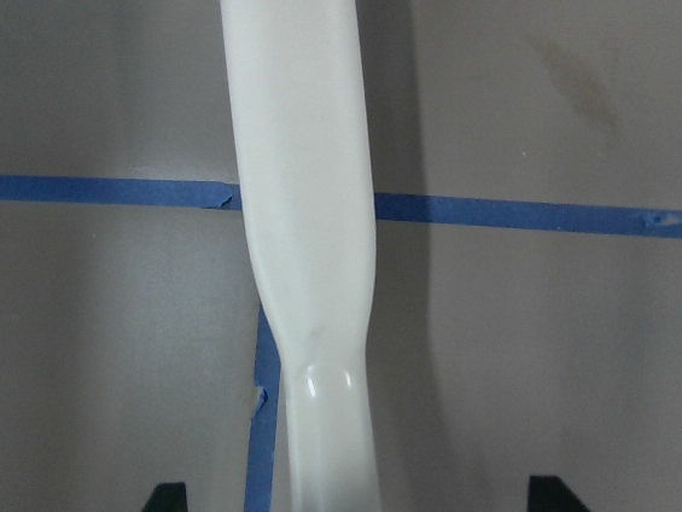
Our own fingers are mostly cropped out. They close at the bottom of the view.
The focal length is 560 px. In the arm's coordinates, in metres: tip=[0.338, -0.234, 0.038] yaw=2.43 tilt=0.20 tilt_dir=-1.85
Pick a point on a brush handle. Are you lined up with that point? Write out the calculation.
Brush handle: pixel (291, 48)
Going straight down, the gripper lands at: (353, 482)
Gap right in the picture ~ -0.013 m
Gap up in the picture ~ 0.126 m
Picture right, in the arm's axes = (cos(yaw), sin(yaw)) = (cos(2.43), sin(2.43)) = (-0.757, 0.653)
Picture up, in the arm's axes = (-sin(yaw), cos(yaw)) = (-0.653, -0.757)
Move = gap right * picture right + gap up * picture up = -0.013 * (-0.757, 0.653) + 0.126 * (-0.653, -0.757) = (-0.072, -0.104) m
Target = tip + move = (0.338, -0.234) + (-0.072, -0.104) = (0.266, -0.338) m
Distance to move = sqrt((-0.072)**2 + (-0.104)**2) = 0.126 m
Lined up (within 0.02 m)? 0.126 >= 0.02, so no
